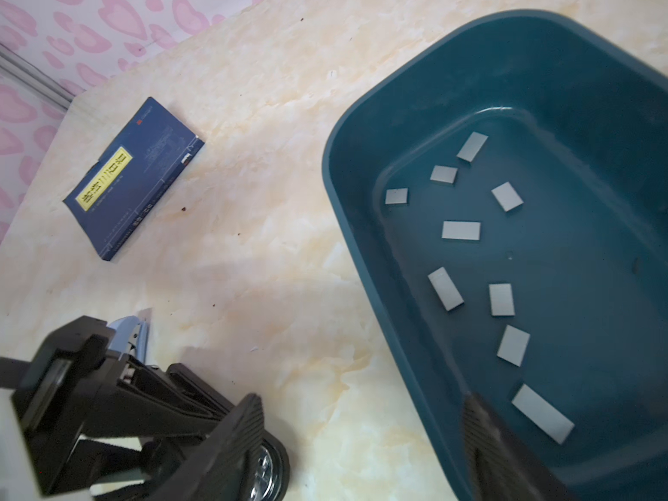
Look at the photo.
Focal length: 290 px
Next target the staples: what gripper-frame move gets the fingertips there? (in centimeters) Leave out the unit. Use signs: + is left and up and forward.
(-7.4, +0.5, +12.3)
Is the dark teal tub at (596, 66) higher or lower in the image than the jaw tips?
higher
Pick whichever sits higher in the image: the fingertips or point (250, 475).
the fingertips
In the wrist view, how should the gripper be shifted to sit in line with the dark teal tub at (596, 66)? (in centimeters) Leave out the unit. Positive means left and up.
(-12.8, +9.7)
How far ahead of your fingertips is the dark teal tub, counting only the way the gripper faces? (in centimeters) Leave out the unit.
11.4
